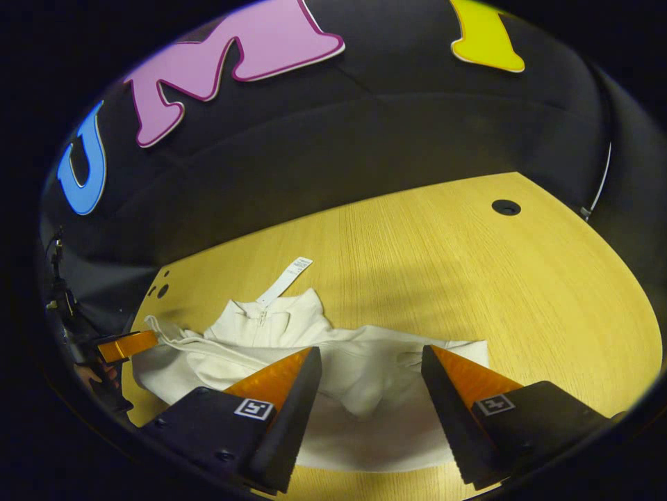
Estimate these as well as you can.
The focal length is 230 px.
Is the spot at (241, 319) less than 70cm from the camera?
Yep.
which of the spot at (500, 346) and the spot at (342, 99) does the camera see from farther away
The spot at (342, 99).
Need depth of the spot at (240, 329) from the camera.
29.1cm.
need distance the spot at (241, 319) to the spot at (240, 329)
2.0cm.
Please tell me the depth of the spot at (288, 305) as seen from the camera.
30.1cm.
